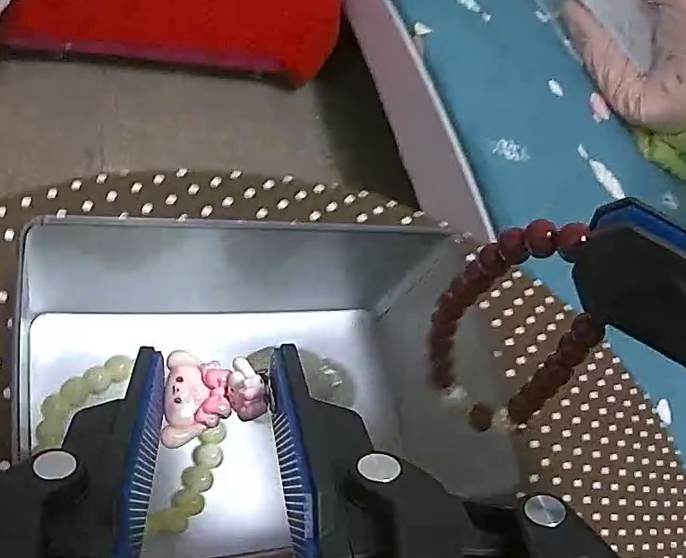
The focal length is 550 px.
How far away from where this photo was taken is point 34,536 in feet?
0.192

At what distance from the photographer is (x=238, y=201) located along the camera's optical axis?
0.250m

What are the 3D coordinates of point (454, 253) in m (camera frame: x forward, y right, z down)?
(0.196, 0.040, -0.008)

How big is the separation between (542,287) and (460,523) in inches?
10.32

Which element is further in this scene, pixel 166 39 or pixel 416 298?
pixel 166 39

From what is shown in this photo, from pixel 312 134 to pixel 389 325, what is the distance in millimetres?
1202

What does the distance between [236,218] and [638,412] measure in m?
0.268

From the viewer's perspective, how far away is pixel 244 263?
0.591 feet

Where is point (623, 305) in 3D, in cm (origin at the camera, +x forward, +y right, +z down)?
(9.5, 5.3, 0.6)

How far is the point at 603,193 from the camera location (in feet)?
3.280

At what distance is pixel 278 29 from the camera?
1187 mm

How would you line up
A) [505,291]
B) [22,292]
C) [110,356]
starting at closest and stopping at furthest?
[22,292], [110,356], [505,291]

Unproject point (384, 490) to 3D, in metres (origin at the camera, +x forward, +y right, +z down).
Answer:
(0.080, 0.007, 0.032)

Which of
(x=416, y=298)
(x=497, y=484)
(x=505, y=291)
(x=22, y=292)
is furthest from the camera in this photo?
(x=505, y=291)

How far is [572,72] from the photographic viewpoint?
123.4 cm

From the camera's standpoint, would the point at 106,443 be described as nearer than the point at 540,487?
Yes

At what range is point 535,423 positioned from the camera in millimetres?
266

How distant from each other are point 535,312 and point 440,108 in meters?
0.708

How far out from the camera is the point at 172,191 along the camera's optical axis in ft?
0.778

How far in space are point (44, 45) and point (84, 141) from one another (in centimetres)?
26.1

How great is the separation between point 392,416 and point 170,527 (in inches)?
3.93

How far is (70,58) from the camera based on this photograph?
45.31 inches

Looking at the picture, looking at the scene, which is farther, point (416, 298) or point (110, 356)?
point (416, 298)
